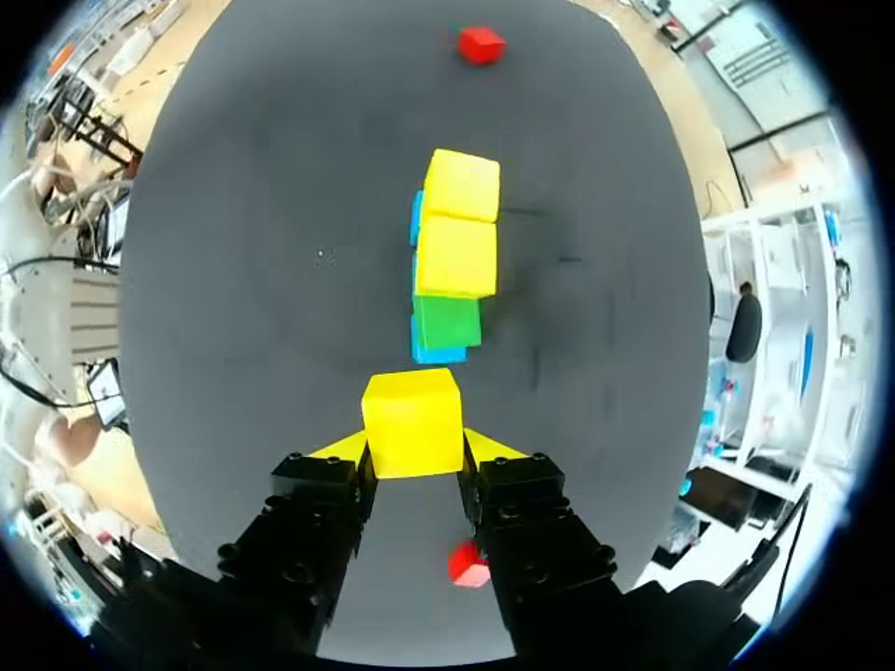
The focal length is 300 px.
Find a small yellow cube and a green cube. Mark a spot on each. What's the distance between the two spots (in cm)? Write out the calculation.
Small yellow cube: at (457, 248), depth: about 11.5 cm
Green cube: at (449, 322), depth: about 14.4 cm
Gap in the image plane: about 2.9 cm
Depth gap = 14.4 - 11.5 = 2.9 cm
Total distance = sqrt(gap in the image plane^2 + depth gap^2) = sqrt(2.9^2 + 2.9^2) = 4.1 cm
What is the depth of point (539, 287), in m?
0.216
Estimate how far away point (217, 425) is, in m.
0.181
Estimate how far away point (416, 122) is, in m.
0.199
